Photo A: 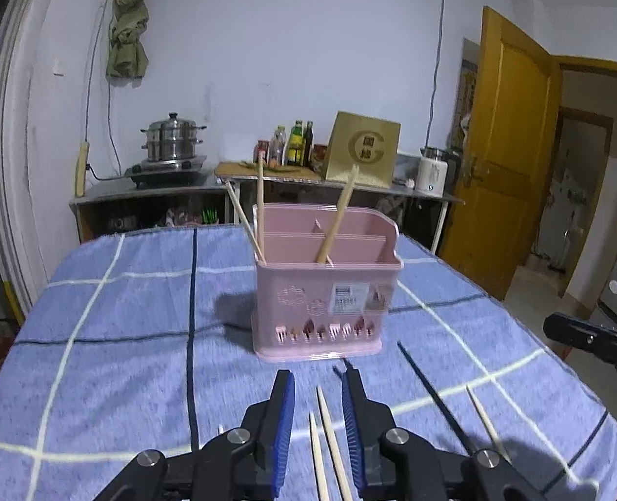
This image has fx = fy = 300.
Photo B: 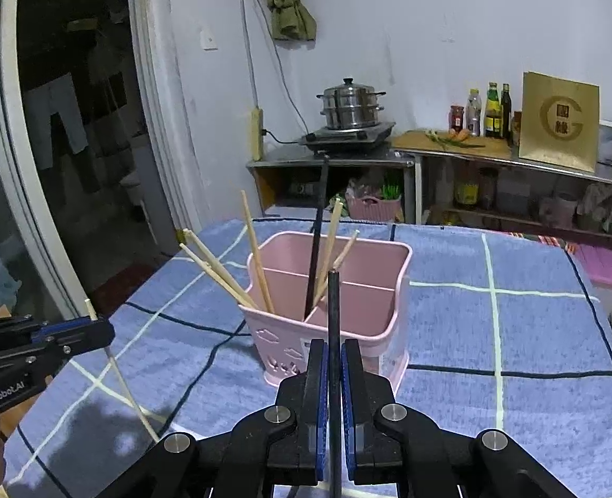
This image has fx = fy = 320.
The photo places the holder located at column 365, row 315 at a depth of twenty-eight centimetres.
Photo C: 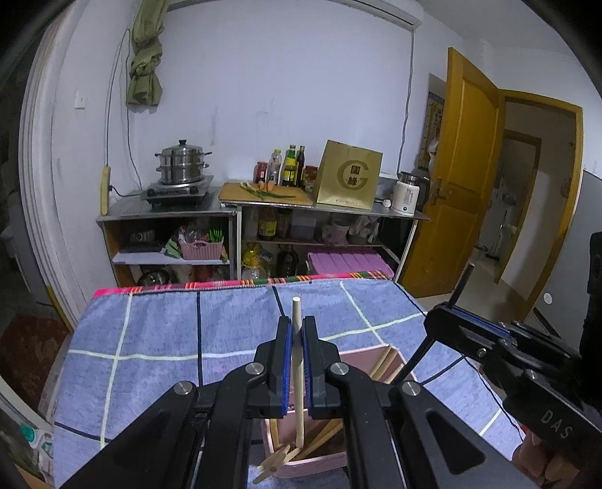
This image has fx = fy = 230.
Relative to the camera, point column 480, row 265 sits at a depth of two hundred sixty centimetres.
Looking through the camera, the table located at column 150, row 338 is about thirty-three centimetres away.
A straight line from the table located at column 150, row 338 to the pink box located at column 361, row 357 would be thirty-five centimetres long.
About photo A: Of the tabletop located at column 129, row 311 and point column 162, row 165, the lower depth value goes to the tabletop located at column 129, row 311.
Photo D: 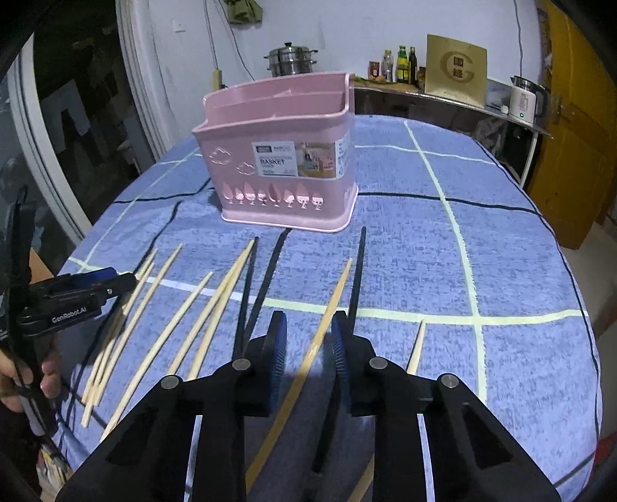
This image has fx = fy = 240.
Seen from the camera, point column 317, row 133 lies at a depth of sixteen centimetres.
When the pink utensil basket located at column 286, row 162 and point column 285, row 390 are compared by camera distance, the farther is the pink utensil basket located at column 286, row 162.
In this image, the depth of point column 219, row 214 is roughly twenty-seven centimetres.
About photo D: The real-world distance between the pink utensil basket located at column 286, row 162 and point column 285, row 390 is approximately seventeen centimetres.
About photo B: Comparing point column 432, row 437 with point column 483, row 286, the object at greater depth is point column 483, row 286.
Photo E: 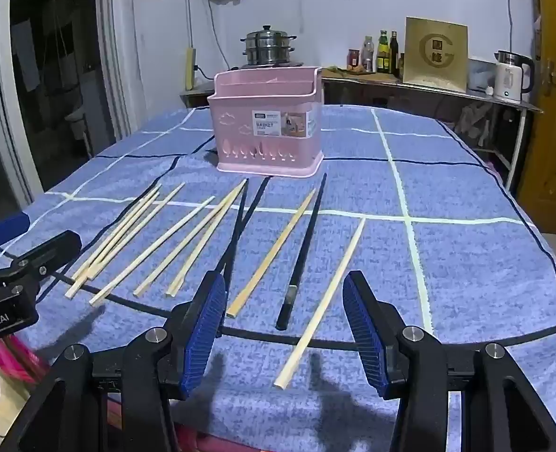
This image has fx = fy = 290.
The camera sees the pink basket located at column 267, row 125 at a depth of thirty-five centimetres.
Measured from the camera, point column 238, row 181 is thirty-eight centimetres away.
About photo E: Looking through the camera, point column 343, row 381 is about fifteen centimetres away.
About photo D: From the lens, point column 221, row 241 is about twenty-three centimetres away.
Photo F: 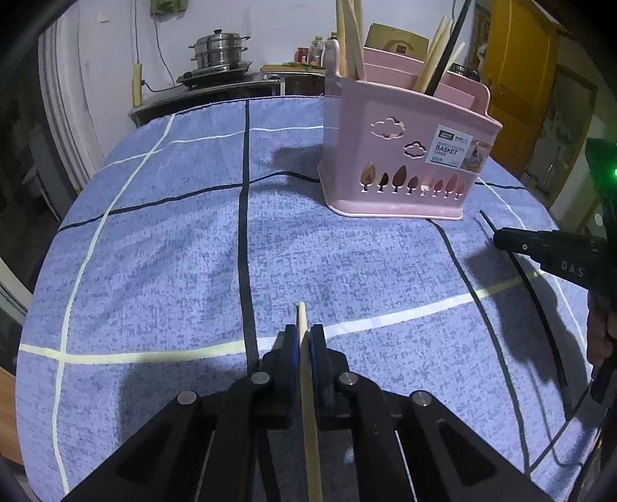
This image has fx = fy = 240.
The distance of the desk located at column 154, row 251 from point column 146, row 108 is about one hundred thirteen centimetres.
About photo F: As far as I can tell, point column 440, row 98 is fourteen centimetres from the camera.
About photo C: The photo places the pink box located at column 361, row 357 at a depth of twenty-three centimetres.
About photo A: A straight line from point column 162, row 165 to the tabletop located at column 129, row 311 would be ninety-seven centimetres long.
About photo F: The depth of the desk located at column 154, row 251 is sixteen centimetres.
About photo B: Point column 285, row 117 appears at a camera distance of one hundred sixty centimetres.
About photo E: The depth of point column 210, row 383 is sixteen centimetres.
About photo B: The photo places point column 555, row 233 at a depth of one hundred thirteen centimetres.
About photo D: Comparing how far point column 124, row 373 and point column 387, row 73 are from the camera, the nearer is point column 124, row 373.
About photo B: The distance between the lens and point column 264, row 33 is one hundred thirty-five centimetres.
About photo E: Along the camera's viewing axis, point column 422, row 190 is thirty-three centimetres out.
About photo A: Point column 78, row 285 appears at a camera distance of thirty-eight centimetres.
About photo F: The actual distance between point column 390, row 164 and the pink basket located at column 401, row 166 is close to one centimetre.
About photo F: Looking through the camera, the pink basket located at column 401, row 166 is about sixteen centimetres away.
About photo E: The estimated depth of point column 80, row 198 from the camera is thirty-eight centimetres.
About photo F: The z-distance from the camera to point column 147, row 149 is twenty-eight centimetres.
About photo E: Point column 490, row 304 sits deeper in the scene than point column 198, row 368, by ten centimetres.
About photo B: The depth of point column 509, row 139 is one hundred fifteen centimetres.
